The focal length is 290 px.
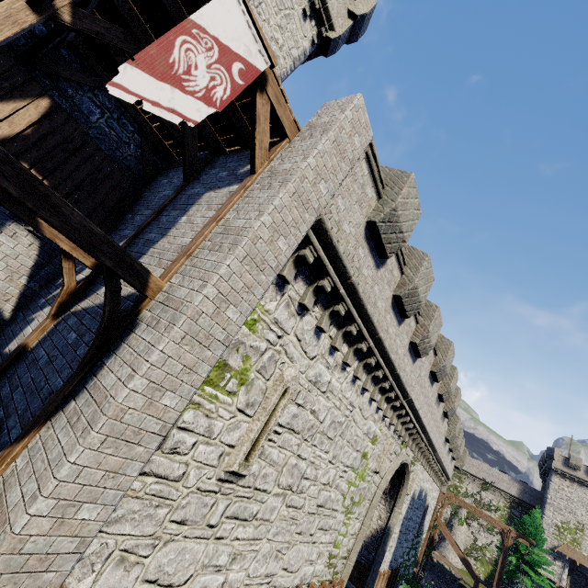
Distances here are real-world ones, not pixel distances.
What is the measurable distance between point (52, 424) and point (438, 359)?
47.7 ft

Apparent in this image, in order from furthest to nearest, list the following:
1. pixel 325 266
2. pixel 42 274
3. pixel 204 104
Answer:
pixel 42 274
pixel 325 266
pixel 204 104

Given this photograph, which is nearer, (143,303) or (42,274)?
(143,303)

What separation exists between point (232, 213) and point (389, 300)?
5.74 m

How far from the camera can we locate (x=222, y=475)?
19.3 ft

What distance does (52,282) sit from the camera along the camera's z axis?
7684 millimetres

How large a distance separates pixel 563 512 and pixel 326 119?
64757 millimetres

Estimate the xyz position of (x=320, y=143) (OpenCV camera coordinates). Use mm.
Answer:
(484, -2778, 5438)

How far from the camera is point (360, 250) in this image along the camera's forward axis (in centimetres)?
720

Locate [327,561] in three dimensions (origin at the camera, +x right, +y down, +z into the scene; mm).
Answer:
(1207, 9636, 10578)

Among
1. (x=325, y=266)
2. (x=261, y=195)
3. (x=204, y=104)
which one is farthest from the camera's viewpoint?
(x=325, y=266)

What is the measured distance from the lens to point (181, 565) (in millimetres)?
5520

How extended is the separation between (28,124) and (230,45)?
17.6 feet

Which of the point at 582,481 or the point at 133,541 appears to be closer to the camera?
the point at 133,541

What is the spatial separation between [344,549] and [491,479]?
55.3 m

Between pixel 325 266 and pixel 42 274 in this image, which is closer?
pixel 325 266

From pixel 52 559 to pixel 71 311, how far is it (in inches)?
161

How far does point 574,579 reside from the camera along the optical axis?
4419 centimetres

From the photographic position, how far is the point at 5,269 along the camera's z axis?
7.26 meters

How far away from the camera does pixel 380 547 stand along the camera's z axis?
15.6 metres

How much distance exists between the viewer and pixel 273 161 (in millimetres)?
5934

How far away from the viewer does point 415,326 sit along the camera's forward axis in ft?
37.4

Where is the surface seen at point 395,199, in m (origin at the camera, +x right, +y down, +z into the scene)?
(2.44, -2.27, 7.07)
